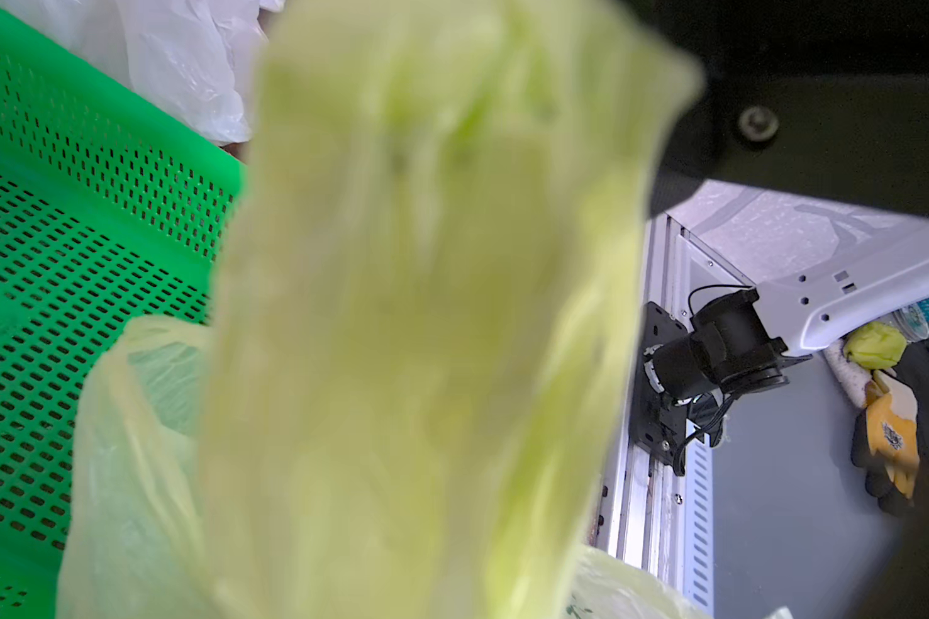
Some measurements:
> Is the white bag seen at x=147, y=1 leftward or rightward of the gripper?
Left!
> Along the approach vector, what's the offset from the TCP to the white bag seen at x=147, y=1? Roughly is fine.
10 inches.
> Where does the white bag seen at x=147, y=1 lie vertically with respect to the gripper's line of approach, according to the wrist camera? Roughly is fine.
Should be 5 inches up.
